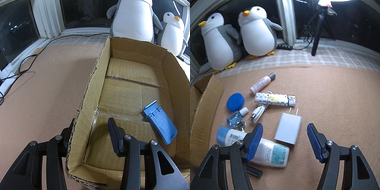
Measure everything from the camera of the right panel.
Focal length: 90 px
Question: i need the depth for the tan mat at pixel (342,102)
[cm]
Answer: Approximately 17 centimeters

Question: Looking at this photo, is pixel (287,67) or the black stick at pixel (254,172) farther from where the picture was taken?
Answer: Pixel (287,67)

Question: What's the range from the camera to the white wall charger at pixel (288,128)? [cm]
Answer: Approximately 13 centimeters

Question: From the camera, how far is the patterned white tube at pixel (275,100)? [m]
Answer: Approximately 0.17 meters

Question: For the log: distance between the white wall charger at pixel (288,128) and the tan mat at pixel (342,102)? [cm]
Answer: Approximately 13 centimeters

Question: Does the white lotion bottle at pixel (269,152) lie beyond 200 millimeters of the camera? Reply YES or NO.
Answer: NO

